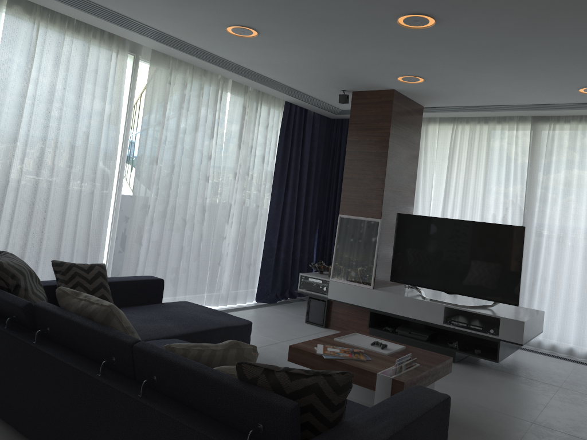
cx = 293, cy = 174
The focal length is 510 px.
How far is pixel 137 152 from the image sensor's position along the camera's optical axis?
5001mm

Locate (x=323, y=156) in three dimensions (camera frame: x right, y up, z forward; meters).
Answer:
(0.43, 0.27, 7.29)

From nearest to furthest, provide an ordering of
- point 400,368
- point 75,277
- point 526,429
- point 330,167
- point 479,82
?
point 400,368, point 526,429, point 75,277, point 479,82, point 330,167

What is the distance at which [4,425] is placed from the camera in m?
2.51

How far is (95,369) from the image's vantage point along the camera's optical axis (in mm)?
2181

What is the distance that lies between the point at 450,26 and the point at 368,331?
3088 millimetres

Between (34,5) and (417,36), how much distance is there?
296cm

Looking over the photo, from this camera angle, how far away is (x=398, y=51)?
4034 millimetres

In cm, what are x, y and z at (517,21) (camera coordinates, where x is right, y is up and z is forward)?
(141, 97, 319)

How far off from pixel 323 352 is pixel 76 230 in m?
2.45

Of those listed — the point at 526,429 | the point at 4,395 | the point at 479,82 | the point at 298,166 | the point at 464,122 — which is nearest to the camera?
the point at 4,395

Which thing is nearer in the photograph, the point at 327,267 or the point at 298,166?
the point at 327,267

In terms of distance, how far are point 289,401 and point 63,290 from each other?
147 cm

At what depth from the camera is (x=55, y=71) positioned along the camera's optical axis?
4089 mm

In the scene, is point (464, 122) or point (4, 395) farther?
point (464, 122)

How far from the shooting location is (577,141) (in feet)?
18.1

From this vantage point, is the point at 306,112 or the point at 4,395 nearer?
the point at 4,395

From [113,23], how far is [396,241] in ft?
10.9

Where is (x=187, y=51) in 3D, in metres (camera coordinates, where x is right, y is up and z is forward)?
(-0.98, 1.14, 4.69)

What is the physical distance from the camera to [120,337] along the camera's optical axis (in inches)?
84.6

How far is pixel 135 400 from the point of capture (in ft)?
6.34

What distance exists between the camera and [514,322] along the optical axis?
4243mm

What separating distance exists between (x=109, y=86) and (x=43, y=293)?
6.70ft
